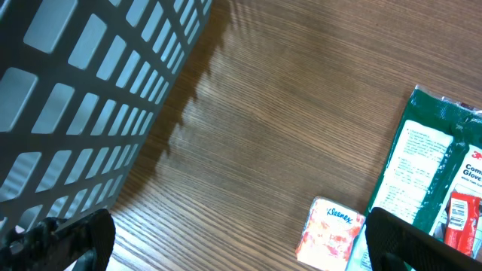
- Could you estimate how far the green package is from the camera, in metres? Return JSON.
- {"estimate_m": 0.277}
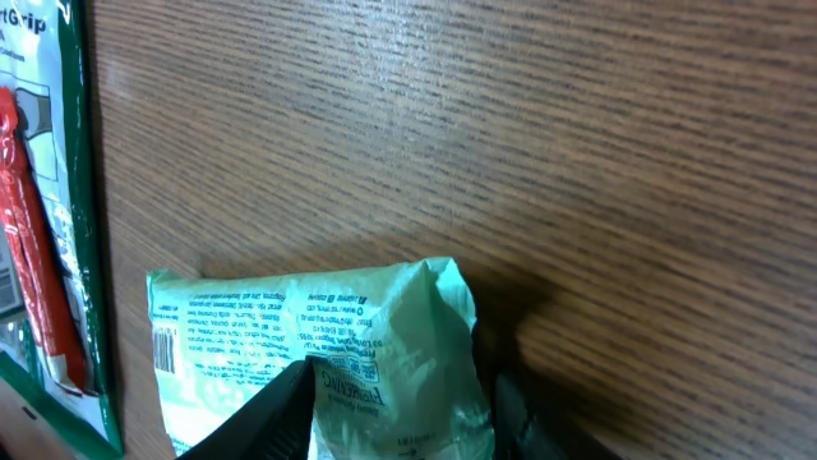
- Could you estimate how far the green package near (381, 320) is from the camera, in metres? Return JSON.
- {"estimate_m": 0.083}
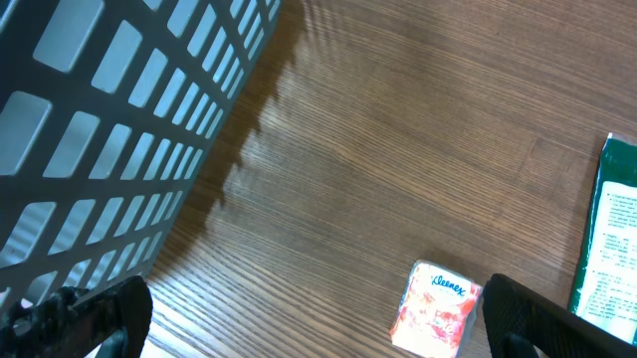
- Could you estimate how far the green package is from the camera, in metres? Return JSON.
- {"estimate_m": 0.270}
